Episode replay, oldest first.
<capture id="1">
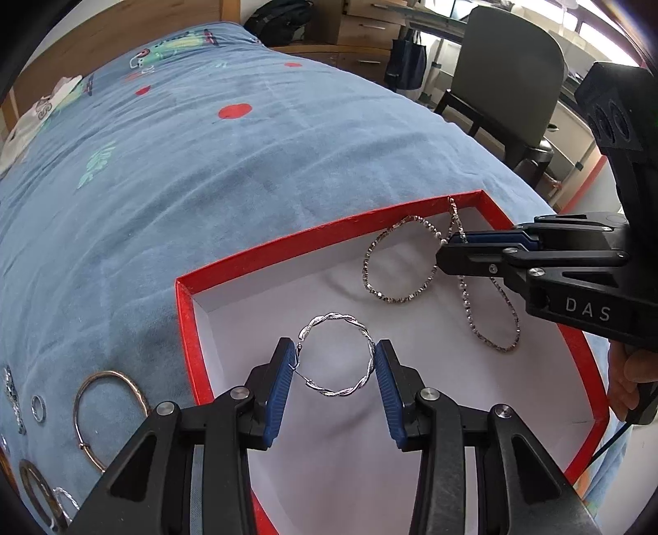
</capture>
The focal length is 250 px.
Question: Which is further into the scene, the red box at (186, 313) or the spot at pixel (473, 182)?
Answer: spot at pixel (473, 182)

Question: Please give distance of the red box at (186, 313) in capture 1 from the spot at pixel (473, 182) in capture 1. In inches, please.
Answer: 10.1

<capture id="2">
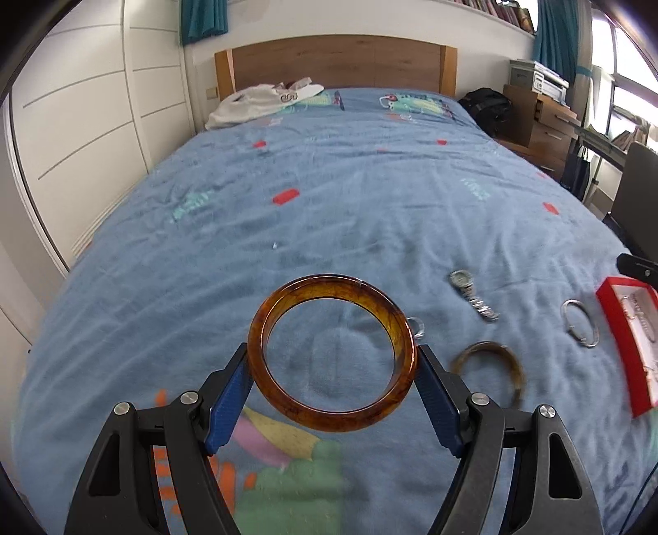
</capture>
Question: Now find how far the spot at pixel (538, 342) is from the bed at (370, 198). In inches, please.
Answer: 11.7

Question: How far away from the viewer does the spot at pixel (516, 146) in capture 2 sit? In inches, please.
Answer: 45.9

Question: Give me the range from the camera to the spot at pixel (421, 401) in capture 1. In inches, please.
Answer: 2.8

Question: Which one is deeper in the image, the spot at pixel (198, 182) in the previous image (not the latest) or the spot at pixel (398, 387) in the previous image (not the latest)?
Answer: spot at pixel (198, 182) in the previous image (not the latest)

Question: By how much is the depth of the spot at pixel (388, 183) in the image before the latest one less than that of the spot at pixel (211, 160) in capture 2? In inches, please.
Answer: 14.9

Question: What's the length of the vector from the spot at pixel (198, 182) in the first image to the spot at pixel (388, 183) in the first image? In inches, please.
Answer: 6.1

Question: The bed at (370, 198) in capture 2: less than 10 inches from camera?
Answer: no

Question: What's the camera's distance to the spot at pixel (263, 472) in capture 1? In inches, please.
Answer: 3.7

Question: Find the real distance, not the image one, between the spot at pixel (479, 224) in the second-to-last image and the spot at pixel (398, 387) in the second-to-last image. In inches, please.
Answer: 5.6

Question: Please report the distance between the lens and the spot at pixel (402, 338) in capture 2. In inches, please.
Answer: 4.3

